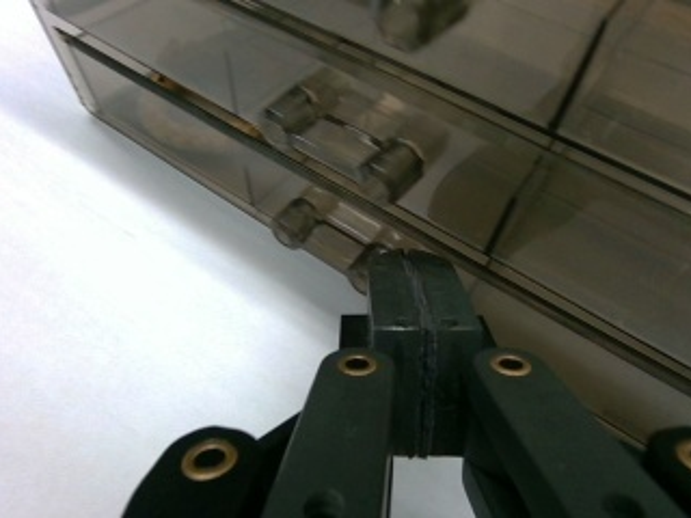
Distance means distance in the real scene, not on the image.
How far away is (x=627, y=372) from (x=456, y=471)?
1.67 inches

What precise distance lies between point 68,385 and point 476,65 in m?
0.119

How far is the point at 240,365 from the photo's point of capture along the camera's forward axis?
124 millimetres

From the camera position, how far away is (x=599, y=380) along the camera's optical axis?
3.96 inches

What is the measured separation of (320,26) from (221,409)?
0.090 metres

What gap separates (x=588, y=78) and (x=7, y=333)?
0.146 m

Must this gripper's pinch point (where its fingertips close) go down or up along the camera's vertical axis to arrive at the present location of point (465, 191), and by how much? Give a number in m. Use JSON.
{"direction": "up", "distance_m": 0.020}

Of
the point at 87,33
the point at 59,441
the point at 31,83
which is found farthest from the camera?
the point at 31,83

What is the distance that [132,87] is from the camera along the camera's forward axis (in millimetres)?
144

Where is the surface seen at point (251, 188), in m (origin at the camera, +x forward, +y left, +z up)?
(0.142, 0.028, 0.021)

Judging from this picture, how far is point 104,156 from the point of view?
166mm

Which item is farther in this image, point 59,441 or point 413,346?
point 59,441

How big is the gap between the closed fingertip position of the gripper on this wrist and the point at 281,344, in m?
0.038

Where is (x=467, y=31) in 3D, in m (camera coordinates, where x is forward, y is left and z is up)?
(0.070, -0.018, 0.034)

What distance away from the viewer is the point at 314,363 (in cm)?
12.4

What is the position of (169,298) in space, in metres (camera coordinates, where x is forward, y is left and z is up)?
(0.135, 0.049, -0.011)

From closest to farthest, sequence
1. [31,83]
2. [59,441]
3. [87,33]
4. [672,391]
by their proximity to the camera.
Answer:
1. [672,391]
2. [59,441]
3. [87,33]
4. [31,83]

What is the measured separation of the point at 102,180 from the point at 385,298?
12.2 centimetres

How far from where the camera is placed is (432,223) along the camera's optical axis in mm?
103

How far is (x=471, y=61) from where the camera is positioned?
72 mm

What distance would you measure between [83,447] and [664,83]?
0.134 meters

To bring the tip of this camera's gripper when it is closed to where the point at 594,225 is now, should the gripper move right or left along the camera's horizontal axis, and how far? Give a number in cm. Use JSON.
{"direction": "right", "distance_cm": 2.9}

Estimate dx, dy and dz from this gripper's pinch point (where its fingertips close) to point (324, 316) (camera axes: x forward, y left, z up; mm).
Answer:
(20, 19, -10)

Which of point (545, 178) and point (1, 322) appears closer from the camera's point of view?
point (545, 178)

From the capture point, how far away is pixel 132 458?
11.1cm

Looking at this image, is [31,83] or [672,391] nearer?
[672,391]

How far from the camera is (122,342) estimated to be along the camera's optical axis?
127 mm
